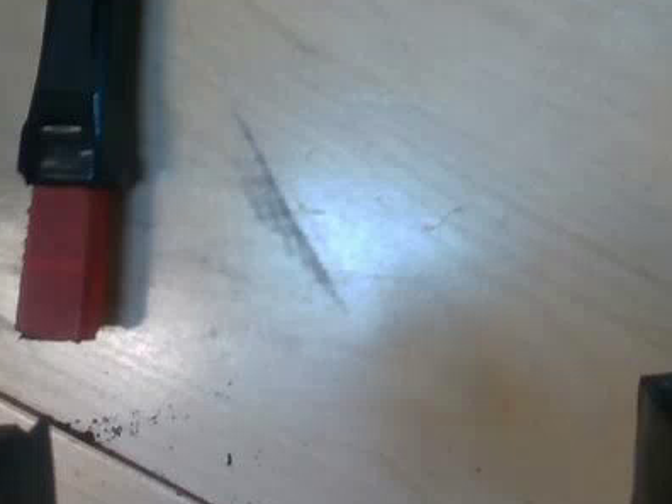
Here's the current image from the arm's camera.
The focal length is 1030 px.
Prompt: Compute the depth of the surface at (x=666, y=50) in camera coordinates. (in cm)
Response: About 30.2 cm

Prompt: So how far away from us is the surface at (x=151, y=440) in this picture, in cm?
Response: About 33.0 cm

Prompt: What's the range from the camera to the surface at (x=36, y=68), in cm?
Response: About 33.3 cm

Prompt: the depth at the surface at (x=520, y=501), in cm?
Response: About 31.2 cm

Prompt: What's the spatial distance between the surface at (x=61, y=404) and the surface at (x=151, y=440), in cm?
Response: About 3.2 cm

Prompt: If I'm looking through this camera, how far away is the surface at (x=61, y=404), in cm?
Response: About 33.4 cm

